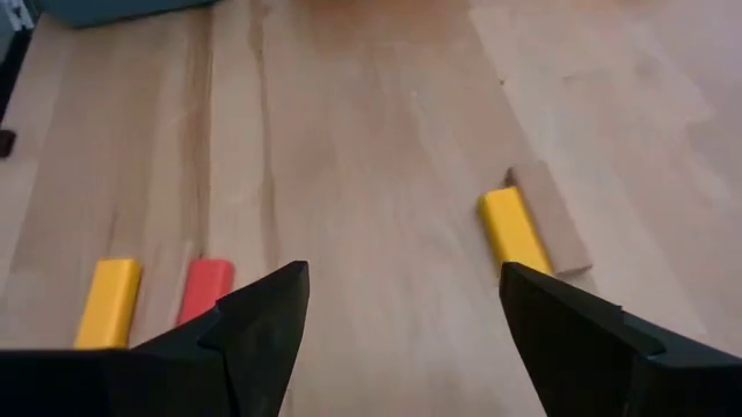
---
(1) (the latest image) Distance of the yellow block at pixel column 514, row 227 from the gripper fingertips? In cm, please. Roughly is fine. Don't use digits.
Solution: fourteen centimetres
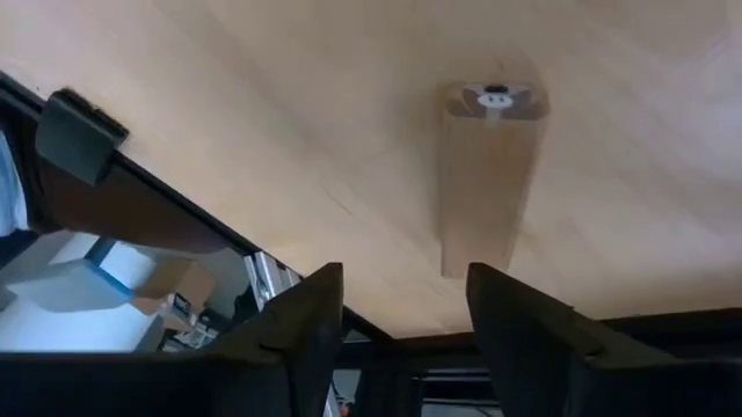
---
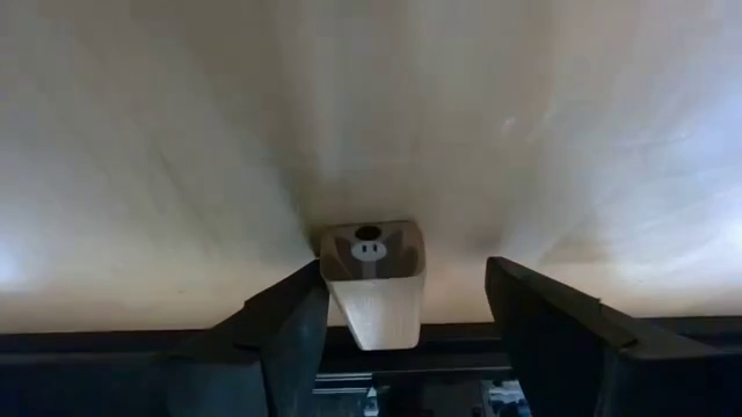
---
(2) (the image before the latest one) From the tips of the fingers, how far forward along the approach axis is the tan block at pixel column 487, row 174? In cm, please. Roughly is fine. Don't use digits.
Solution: one centimetre
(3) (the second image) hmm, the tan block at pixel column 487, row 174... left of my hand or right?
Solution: right
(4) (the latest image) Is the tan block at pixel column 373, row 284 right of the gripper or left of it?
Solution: left
